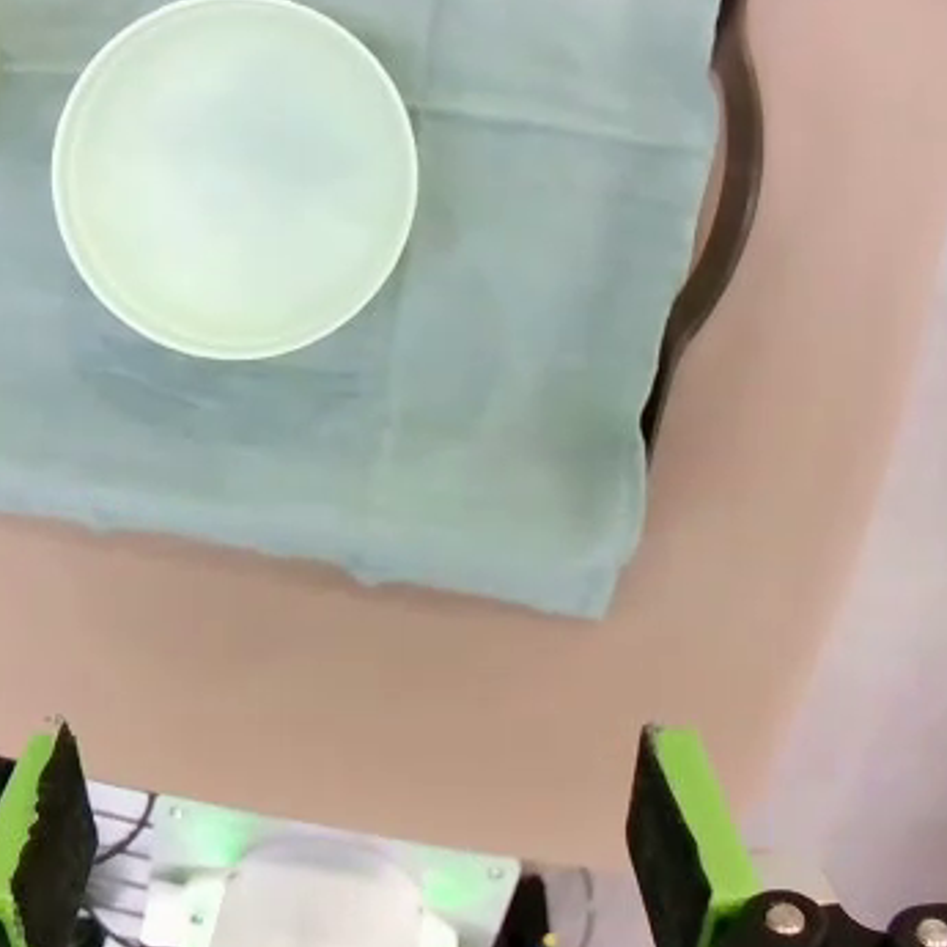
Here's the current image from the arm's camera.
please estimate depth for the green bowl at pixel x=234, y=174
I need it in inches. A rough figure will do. It's roughly 13in from the lens.
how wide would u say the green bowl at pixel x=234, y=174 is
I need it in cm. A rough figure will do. Looks like 12cm.
